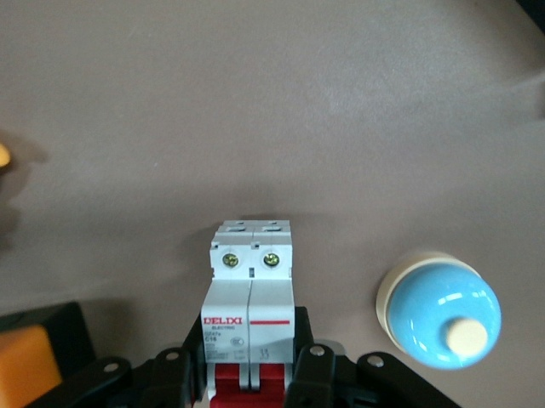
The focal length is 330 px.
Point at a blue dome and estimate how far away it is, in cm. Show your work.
Position in the image: (439, 313)
Endpoints: (401, 350), (478, 273)
Size in pixels = sqrt((478 - 401)**2 + (350 - 273)**2) = 109 px
Real size ~ 6.0 cm
Depth = focal length * real size / size in pixels = 330 * 6.0 / 109 = 18.2 cm
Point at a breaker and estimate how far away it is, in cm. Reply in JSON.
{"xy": [250, 310], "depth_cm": 12.4}
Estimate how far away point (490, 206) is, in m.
0.20
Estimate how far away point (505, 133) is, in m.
0.19
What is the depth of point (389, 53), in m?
0.18
